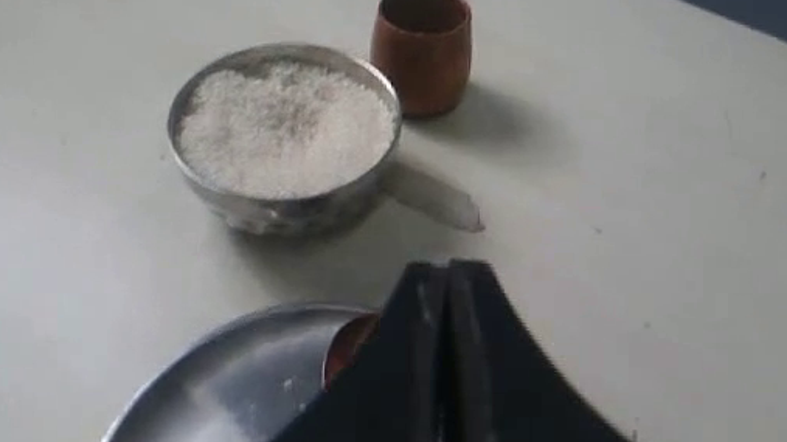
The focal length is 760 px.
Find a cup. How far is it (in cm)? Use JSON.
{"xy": [418, 70], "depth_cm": 52.6}
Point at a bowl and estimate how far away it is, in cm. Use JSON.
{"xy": [339, 207], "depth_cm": 43.8}
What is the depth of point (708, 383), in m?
0.426
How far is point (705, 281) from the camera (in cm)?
47.9
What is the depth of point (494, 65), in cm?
62.2
